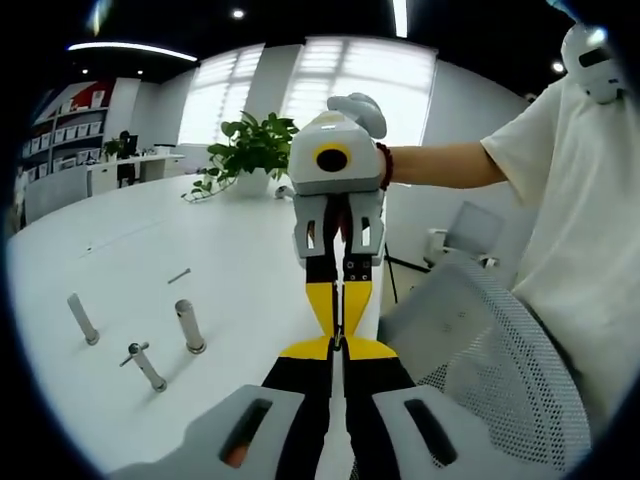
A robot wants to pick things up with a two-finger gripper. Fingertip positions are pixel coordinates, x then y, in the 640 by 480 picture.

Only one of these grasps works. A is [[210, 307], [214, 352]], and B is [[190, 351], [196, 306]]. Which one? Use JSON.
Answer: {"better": "B", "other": "slips"}

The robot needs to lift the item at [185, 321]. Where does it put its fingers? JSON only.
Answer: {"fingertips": [[173, 321], [205, 331]]}

